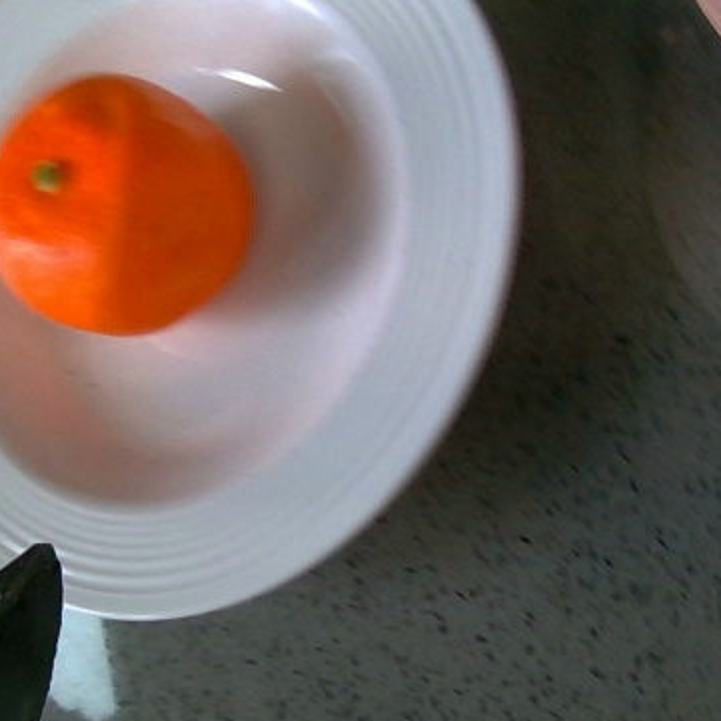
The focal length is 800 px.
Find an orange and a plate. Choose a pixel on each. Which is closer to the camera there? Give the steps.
Orange: pixel (118, 194), depth ≈ 20.0 cm
Plate: pixel (194, 462), depth ≈ 23.4 cm
Depths: 20.0 < 23.4
Answer: orange
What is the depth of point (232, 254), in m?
0.227
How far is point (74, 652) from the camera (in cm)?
25.8
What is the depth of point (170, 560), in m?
0.210
